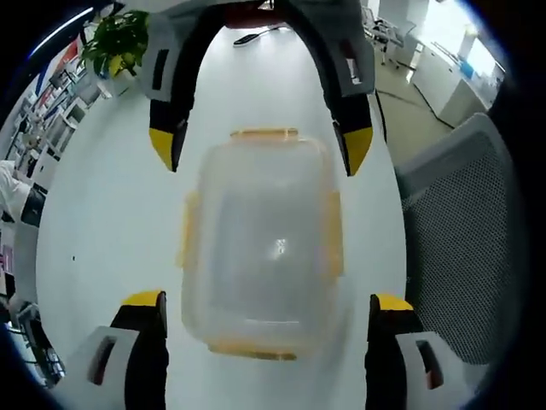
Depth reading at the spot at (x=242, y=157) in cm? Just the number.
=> 23.0
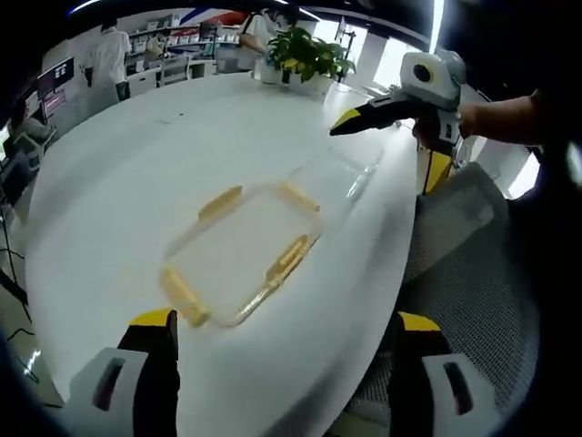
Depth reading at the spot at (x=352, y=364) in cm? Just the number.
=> 14.3
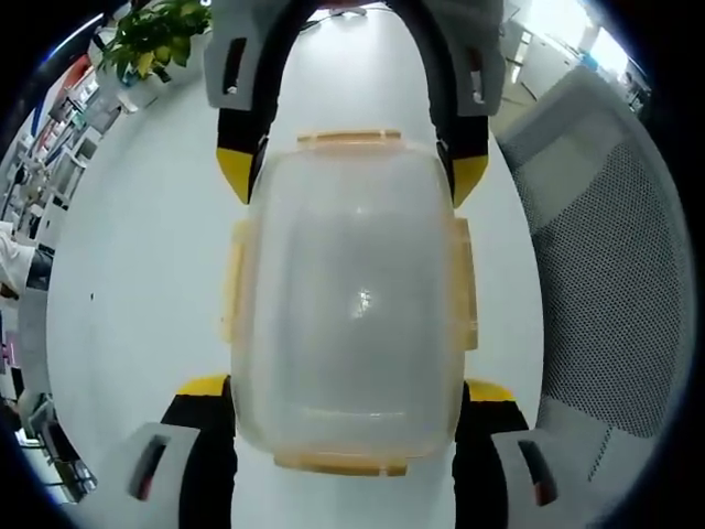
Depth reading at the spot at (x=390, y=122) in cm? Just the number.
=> 21.7
